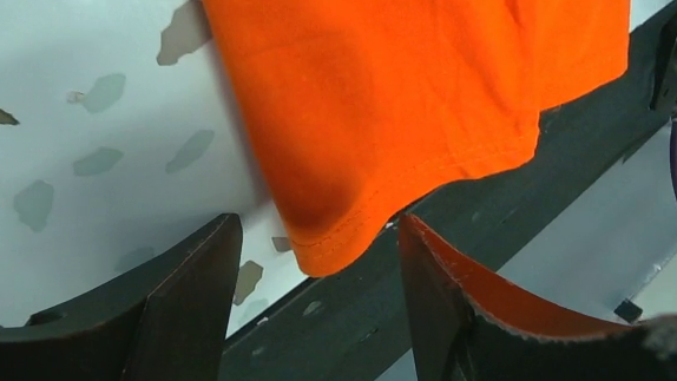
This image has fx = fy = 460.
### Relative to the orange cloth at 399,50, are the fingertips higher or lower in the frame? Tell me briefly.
In the frame, the fingertips appear lower than the orange cloth at 399,50.

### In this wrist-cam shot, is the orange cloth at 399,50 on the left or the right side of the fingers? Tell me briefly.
I'd say right.

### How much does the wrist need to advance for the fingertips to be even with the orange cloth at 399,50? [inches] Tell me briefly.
Approximately 1.7 inches.

